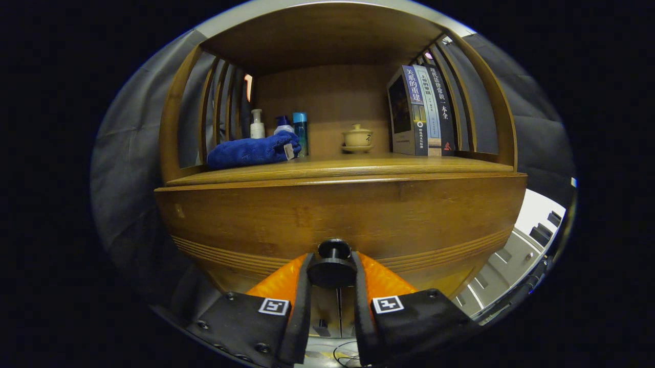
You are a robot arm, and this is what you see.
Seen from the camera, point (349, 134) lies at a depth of 39.5 centimeters.
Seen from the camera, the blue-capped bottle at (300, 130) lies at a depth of 42.2 centimeters.
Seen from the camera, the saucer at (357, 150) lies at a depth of 40.3 centimeters.
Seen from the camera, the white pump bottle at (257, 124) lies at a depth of 42.8 centimeters.
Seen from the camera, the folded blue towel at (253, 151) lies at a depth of 26.1 centimeters.
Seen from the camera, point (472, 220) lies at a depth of 13.7 centimeters.
